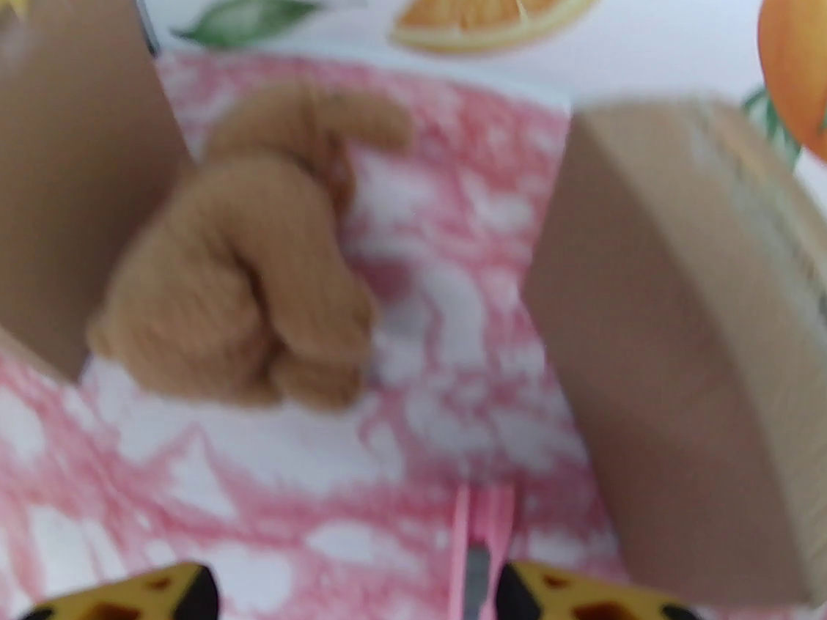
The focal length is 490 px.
(1) Is this statement false or true: the bear is not to the left of the pink box cutter?
A) true B) false
Solution: B)
(2) After mirroring the image top-to-bottom, which would appear higher, the pink box cutter or the bear?
A) the bear B) the pink box cutter
Solution: B)
(3) If the bear were shoved straight away from the pink box cutter, which way would it slide in the camera's view, right or left?
A) right B) left
Solution: B)
